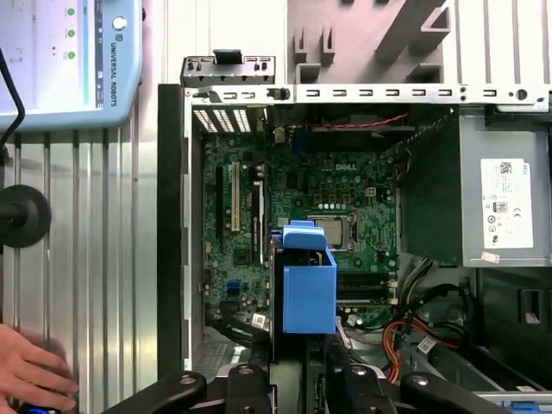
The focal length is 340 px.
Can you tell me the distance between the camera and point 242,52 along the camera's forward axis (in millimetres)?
457

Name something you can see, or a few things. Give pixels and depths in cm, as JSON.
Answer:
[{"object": "motherboard", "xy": [293, 198], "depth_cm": 43.2}, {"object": "pendant", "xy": [69, 59], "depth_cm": 42.5}]

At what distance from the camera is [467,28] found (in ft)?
1.51

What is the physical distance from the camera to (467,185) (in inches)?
11.52

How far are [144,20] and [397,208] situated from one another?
421 mm

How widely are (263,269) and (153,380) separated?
20.9 cm

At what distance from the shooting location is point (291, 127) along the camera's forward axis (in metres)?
0.40

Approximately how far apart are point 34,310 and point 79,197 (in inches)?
6.28

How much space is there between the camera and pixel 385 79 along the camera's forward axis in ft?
1.48

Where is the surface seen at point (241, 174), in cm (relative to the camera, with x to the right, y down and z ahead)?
(-4.3, -4.6, 43.0)

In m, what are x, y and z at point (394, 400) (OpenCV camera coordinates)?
(0.037, 0.059, 0.105)

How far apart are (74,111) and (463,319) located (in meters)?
0.55

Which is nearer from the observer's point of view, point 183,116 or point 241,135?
point 183,116

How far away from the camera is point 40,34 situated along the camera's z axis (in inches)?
16.97

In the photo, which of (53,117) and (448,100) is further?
(53,117)

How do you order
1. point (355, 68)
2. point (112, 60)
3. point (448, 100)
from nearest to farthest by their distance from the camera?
point (448, 100), point (112, 60), point (355, 68)

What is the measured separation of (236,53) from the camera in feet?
1.04

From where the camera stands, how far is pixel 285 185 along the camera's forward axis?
1.420 feet
